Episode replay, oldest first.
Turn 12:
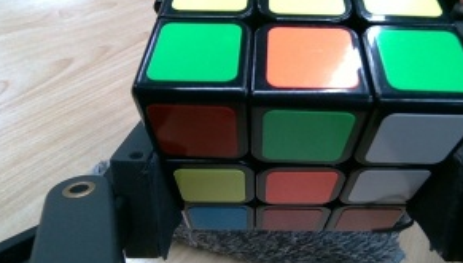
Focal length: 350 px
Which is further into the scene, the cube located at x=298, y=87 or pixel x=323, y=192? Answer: pixel x=323, y=192
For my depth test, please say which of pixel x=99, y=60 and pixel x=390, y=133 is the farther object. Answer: pixel x=99, y=60
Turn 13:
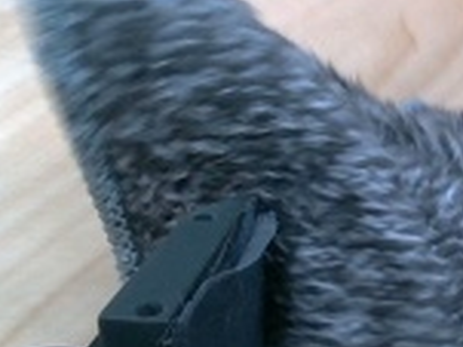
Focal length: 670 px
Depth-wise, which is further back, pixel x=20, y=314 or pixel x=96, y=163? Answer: pixel x=20, y=314
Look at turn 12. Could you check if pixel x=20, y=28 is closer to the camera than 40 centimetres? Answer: yes
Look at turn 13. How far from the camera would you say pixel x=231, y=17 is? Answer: 10.6 centimetres
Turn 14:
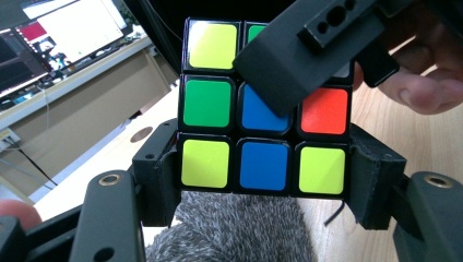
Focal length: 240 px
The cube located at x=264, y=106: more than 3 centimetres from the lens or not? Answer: yes
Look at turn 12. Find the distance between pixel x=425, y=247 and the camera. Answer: 24.2 centimetres
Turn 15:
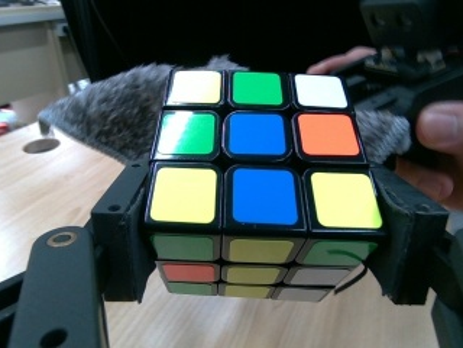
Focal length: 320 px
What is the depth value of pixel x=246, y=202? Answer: 7.9 centimetres
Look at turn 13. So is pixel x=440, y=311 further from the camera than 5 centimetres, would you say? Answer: yes
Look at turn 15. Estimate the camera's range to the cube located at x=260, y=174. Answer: 8.4 centimetres
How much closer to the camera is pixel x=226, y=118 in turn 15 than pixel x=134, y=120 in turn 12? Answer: 15.8 centimetres
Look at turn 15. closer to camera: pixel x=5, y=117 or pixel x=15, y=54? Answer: pixel x=15, y=54
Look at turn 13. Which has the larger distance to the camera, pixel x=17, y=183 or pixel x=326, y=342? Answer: pixel x=17, y=183
